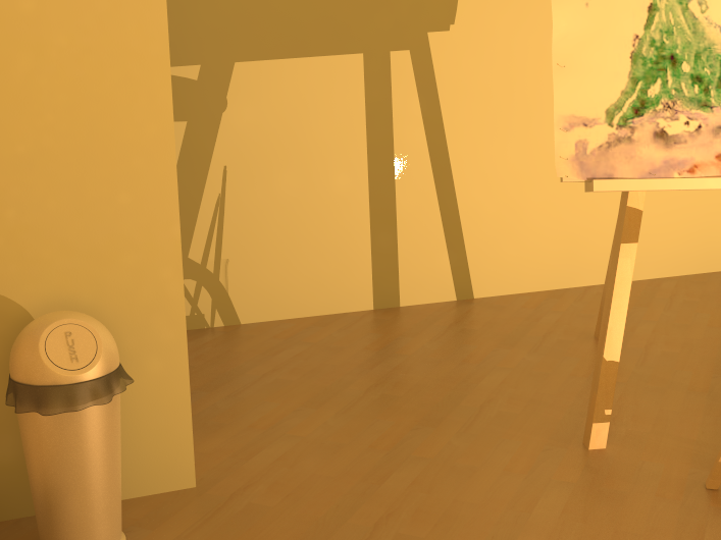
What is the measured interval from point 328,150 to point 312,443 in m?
1.51

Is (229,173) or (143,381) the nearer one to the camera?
(143,381)

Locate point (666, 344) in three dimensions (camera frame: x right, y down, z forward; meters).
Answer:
(1.16, 0.28, 3.36)

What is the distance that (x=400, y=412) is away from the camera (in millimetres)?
2760

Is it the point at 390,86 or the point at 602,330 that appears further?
the point at 390,86

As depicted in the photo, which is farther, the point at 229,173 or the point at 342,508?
the point at 229,173

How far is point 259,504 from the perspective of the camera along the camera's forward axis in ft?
7.21

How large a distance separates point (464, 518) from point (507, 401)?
2.53 feet

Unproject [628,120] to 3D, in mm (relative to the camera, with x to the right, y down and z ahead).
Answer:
(715, -399, 2379)

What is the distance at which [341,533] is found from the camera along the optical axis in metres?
2.05

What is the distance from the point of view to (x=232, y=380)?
10.1 ft

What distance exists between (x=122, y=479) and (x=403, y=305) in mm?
1922

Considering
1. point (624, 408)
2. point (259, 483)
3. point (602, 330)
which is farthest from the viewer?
point (624, 408)

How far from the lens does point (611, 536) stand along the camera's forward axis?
201 cm

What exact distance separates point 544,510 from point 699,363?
1.30m

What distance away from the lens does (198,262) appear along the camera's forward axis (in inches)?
142

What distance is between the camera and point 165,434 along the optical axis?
2245 mm

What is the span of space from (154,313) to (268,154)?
5.10ft

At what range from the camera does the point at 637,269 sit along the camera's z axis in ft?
14.3

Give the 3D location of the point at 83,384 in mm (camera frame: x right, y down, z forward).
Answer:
(-556, 231, 1853)

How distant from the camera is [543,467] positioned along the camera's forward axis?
2362mm

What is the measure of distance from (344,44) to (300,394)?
1488mm

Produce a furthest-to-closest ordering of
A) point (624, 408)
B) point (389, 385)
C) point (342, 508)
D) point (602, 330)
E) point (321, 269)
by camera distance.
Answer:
point (321, 269) → point (389, 385) → point (624, 408) → point (602, 330) → point (342, 508)
